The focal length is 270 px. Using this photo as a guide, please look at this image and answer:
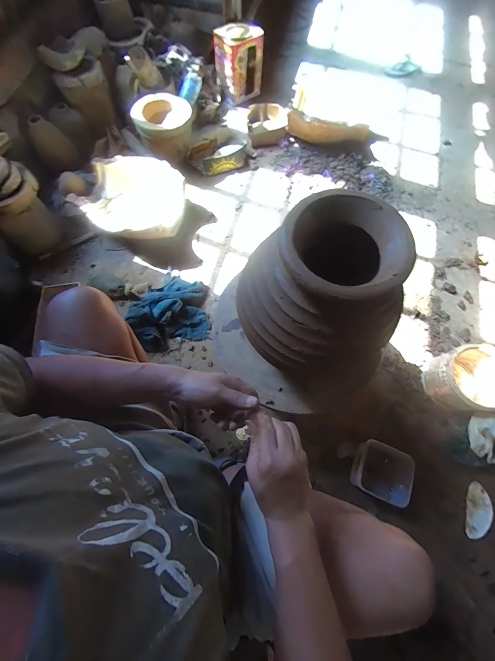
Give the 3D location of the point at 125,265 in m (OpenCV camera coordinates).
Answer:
(-0.457, -0.243, 1.024)

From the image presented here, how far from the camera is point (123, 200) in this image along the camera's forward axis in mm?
1049

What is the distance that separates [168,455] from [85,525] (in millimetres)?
180

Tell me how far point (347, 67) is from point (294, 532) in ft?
6.294

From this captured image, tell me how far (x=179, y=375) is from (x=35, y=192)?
893mm

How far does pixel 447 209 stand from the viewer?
1103 millimetres

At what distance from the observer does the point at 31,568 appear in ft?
0.524

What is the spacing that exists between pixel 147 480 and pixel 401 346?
2.870 ft

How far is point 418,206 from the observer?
1107 millimetres

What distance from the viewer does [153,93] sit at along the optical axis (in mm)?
1063

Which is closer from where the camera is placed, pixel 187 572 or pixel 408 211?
pixel 187 572

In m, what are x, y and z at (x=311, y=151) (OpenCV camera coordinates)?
(0.275, -0.762, 1.167)

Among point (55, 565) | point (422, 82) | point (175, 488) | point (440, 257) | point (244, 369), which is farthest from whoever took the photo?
point (422, 82)

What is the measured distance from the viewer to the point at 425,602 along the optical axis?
14.62 inches

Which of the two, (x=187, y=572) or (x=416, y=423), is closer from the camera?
(x=187, y=572)

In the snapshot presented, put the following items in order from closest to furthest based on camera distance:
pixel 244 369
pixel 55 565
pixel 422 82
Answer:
pixel 55 565
pixel 244 369
pixel 422 82

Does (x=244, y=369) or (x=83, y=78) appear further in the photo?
(x=83, y=78)

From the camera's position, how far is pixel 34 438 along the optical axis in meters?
0.242

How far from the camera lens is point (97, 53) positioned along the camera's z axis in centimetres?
109.4

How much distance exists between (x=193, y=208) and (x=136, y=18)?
3.008ft

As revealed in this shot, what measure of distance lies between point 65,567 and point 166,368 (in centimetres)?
28.3

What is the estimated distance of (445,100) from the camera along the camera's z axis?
4.177 ft

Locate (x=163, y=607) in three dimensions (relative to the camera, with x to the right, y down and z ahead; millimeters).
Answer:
(-63, 207, 205)
